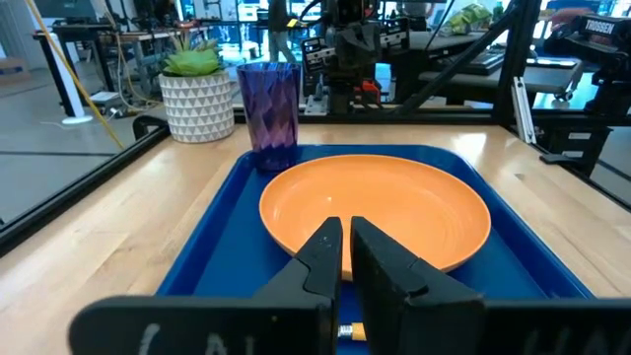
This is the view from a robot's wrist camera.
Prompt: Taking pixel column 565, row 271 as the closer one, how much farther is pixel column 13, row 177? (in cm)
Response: Approximately 222.0 cm

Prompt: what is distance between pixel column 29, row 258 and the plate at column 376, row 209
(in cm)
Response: Approximately 39.9 cm

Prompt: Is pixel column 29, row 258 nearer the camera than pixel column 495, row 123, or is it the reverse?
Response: Pixel column 29, row 258

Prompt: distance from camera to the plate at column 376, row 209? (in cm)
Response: Approximately 41.2 cm

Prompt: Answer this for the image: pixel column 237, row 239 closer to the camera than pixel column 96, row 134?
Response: Yep

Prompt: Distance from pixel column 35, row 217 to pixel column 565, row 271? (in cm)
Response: Approximately 57.9 cm

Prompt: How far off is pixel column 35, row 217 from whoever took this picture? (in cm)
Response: Approximately 39.0 cm

